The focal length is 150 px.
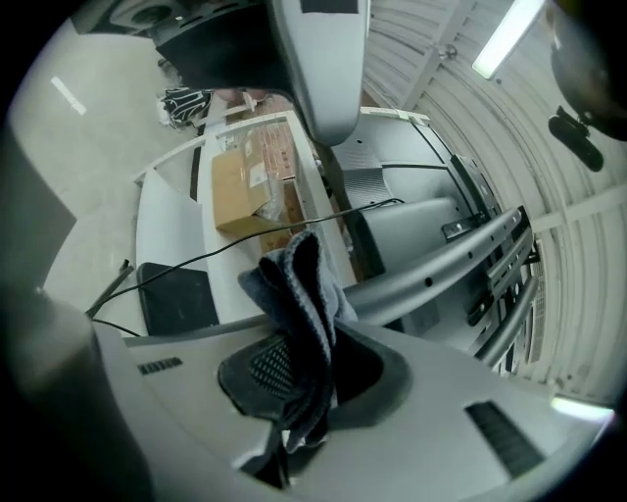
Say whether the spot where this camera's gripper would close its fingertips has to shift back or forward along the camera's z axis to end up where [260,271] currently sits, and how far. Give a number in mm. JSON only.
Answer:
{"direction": "back", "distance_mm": 20}

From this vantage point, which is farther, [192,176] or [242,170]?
[192,176]

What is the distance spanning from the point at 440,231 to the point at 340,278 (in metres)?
0.309

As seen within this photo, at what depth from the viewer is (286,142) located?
135.0cm

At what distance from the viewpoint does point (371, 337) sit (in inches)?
2.81

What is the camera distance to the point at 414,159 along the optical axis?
0.352m

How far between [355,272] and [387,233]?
251mm

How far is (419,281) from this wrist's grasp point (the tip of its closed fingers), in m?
0.116

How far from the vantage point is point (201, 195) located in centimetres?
48.5

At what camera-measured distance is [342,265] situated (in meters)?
0.472

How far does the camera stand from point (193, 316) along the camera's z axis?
0.255m

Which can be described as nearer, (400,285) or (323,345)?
(323,345)

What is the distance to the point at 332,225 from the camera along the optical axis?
1.634 feet

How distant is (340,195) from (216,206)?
1.525 ft

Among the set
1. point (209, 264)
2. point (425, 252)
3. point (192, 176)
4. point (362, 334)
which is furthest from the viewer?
point (192, 176)

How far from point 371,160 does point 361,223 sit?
155 mm

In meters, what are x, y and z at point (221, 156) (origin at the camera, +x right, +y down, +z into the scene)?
(-0.411, -0.402, 0.514)

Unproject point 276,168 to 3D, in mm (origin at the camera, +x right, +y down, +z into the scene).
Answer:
(-373, -754, 1254)

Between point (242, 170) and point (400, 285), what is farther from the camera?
point (242, 170)

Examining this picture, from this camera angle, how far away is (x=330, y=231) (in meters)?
0.495

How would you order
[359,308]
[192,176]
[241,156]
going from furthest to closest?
[192,176]
[241,156]
[359,308]

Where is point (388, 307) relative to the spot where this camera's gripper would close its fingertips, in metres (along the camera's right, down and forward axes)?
(0.073, 0.001, 0.017)

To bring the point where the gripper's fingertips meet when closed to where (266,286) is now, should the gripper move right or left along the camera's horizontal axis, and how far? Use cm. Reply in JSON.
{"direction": "left", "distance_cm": 2.3}

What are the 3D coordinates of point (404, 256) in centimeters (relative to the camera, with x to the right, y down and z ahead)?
(14.7, 1.2, 22.8)

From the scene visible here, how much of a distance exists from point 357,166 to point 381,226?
5.39 inches

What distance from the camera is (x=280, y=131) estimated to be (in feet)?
4.580

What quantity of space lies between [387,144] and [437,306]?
16.87 inches
